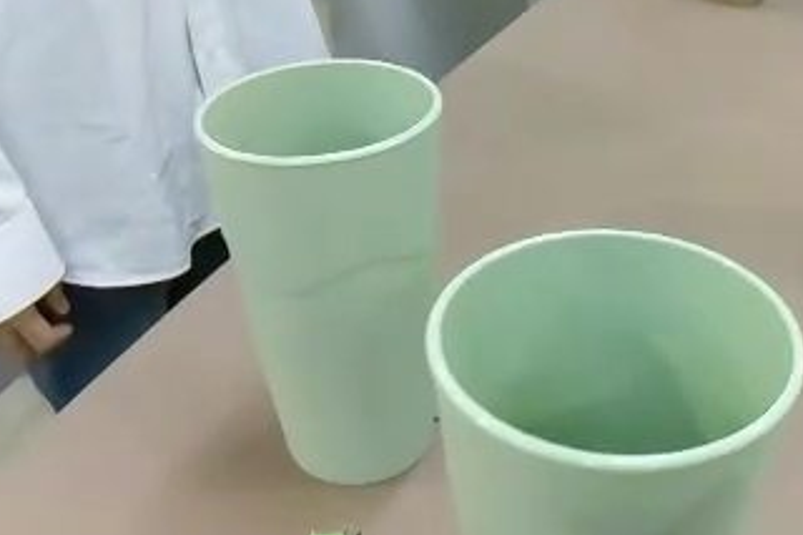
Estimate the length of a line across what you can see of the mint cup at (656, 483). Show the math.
Physical span ≈ 7.1 cm
Opposite edges: (460, 518), (766, 464)
Span in pixels = √((766 - 460)² + (518 - 464)²) = 311 px
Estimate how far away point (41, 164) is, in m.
0.600
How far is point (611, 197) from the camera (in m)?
0.575
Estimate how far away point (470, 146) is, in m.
0.632
